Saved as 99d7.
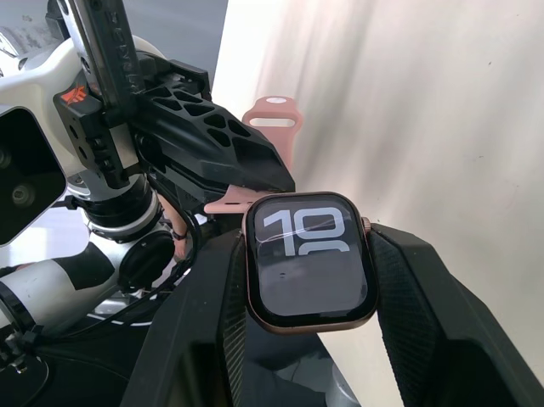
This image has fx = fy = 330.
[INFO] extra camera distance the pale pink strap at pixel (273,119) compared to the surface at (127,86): 4.9cm
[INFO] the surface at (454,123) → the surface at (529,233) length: 5.4cm
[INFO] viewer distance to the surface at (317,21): 27.4cm
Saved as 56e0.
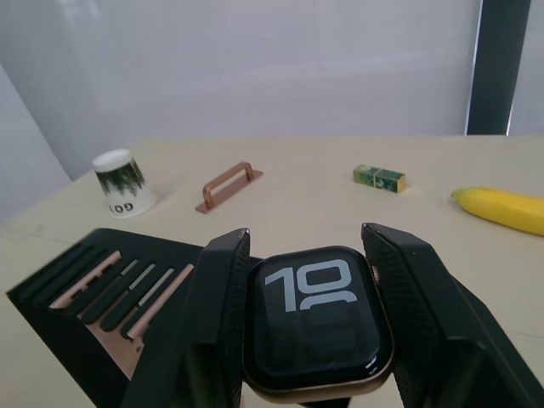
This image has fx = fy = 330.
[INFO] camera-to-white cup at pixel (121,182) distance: 50.4cm
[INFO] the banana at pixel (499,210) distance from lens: 34.7cm
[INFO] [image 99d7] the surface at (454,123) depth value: 14.1cm
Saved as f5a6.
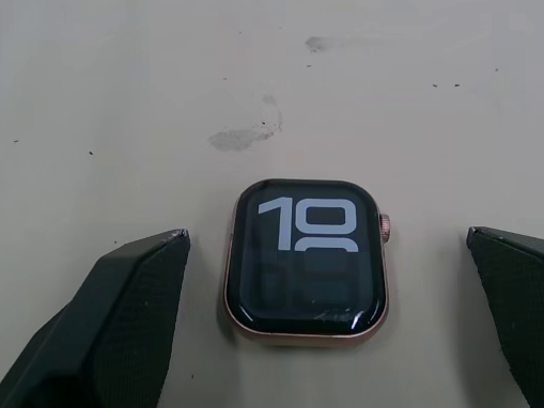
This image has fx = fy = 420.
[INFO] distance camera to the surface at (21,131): 12.4cm
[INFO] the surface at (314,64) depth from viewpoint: 13.9cm
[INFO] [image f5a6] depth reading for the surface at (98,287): 6.9cm
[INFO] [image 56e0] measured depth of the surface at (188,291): 7.3cm
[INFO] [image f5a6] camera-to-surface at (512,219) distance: 10.5cm
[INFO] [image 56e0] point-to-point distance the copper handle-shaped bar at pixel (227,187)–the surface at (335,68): 40.2cm
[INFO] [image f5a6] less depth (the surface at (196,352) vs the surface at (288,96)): the surface at (196,352)
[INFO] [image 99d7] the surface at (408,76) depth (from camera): 16.9cm
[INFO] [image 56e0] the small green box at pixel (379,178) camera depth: 45.4cm
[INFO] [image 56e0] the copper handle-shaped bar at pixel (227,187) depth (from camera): 53.8cm
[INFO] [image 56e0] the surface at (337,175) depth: 52.0cm
